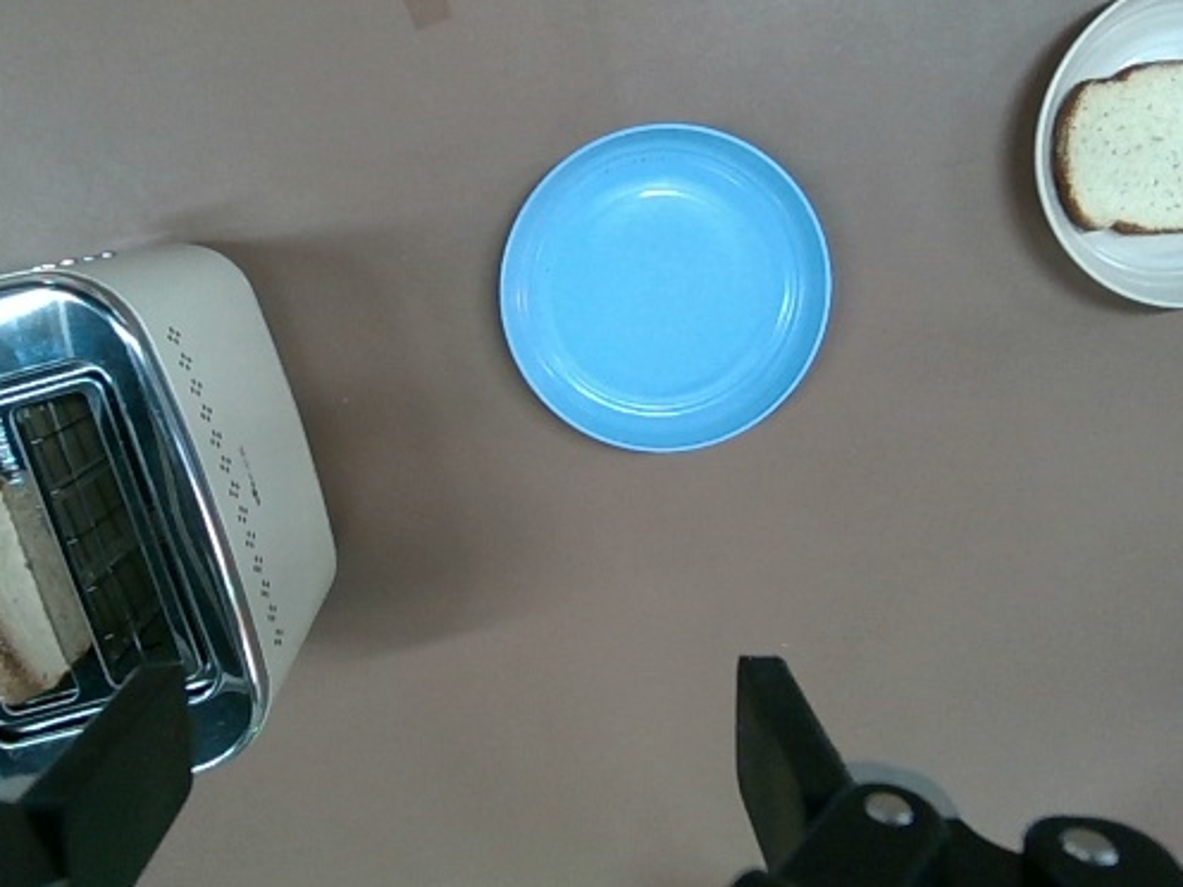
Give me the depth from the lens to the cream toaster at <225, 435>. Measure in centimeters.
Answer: The range from the camera to the cream toaster at <225, 435> is 45.2 centimeters.
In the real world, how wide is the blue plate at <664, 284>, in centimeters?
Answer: The blue plate at <664, 284> is approximately 20.0 centimeters in width.
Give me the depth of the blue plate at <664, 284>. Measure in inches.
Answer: Seen from the camera, the blue plate at <664, 284> lies at a depth of 22.3 inches.
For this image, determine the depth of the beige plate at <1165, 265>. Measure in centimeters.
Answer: The beige plate at <1165, 265> lies at roughly 56.4 centimeters from the camera.
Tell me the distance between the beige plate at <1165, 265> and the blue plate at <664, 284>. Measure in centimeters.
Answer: The direct distance between the beige plate at <1165, 265> and the blue plate at <664, 284> works out to 30.9 centimeters.
